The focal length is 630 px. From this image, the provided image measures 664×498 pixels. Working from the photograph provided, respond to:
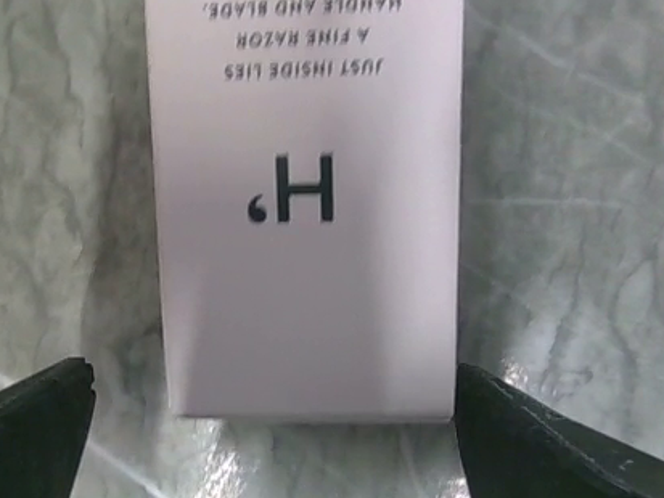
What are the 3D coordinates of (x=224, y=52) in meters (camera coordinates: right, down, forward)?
(-0.019, -0.035, 0.115)

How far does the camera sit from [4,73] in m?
0.148

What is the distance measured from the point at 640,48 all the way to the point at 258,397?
112mm

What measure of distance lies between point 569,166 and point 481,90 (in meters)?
0.026

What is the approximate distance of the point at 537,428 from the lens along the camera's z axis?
10.2 cm

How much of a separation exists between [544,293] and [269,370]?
2.77 inches

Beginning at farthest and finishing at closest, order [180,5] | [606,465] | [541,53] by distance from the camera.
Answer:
[541,53] > [180,5] > [606,465]

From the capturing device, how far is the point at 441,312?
0.389 ft

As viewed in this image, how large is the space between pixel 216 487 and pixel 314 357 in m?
0.061

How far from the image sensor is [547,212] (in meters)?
0.149

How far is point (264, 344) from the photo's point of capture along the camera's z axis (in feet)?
0.394

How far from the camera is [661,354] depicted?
0.152 m

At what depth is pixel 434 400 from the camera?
121mm

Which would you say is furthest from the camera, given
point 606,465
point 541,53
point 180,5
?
point 541,53

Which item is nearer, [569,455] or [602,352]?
[569,455]

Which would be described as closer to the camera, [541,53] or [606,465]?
[606,465]

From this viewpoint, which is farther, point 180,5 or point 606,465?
point 180,5

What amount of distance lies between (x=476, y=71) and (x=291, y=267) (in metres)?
0.065

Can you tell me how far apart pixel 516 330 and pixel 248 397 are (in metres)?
0.069

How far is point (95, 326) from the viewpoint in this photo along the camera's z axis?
0.154 m

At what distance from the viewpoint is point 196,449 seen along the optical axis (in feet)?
0.514

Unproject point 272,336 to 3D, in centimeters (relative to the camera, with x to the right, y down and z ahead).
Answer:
(-1.2, 1.7, 12.0)

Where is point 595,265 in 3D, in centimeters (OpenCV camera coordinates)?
(6.1, 0.4, 15.0)
